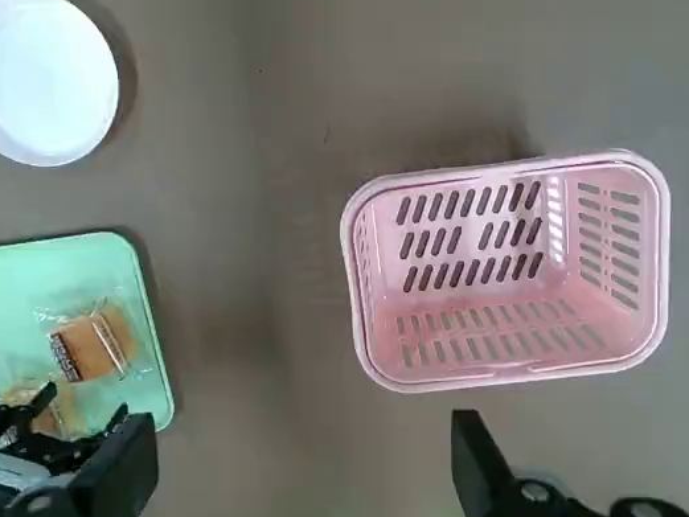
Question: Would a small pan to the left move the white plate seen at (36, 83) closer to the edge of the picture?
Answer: No

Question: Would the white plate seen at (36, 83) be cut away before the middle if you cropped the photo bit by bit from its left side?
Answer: Yes

